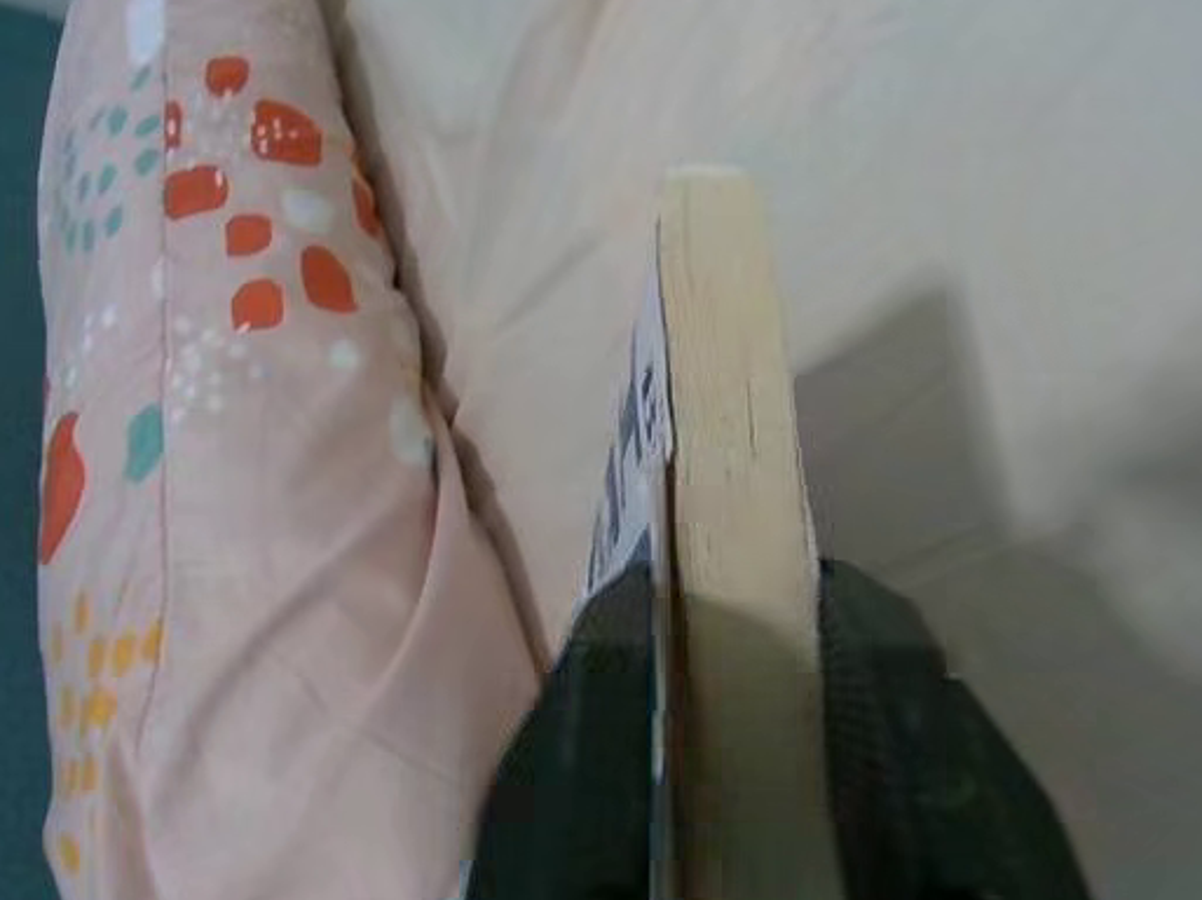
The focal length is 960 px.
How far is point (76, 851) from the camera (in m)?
0.325
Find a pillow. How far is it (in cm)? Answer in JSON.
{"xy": [296, 678], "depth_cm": 29.7}
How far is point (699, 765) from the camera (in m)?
0.097
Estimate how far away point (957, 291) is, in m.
0.201
